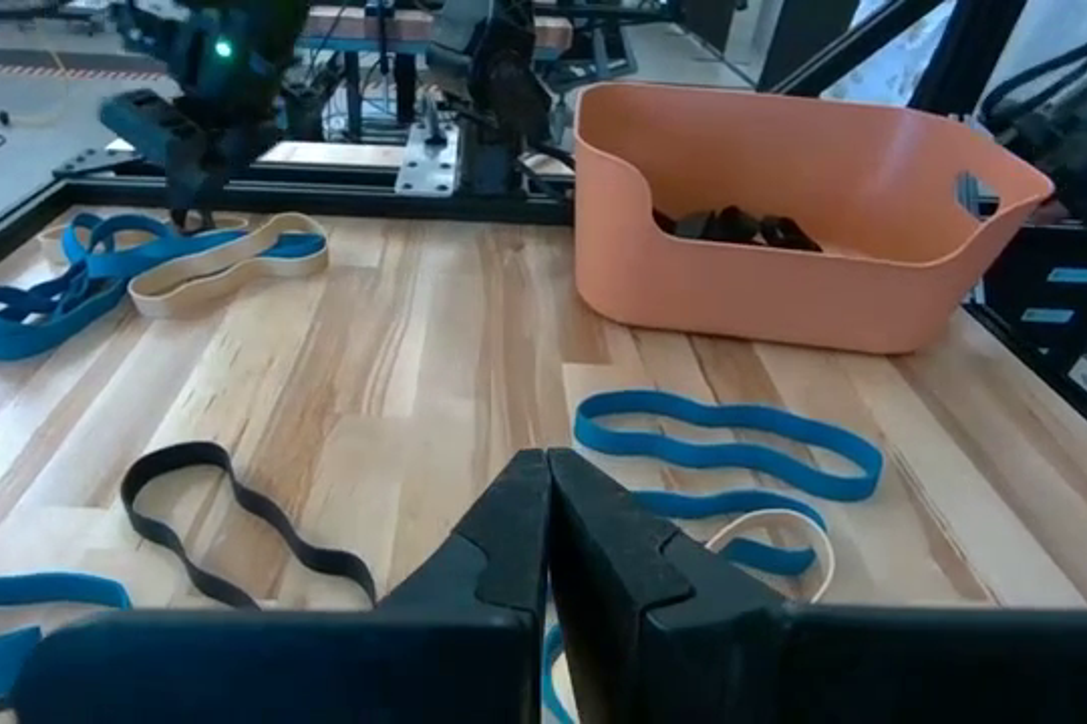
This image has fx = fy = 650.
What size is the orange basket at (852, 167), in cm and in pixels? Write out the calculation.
Physical size: about 25.1 cm
Edges: (576, 197), (1006, 243)
Apparent size = sqrt((1006 - 576)^2 + (243 - 197)^2) = 432 px
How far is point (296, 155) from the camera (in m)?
0.649
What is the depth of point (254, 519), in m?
0.301
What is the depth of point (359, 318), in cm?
44.0
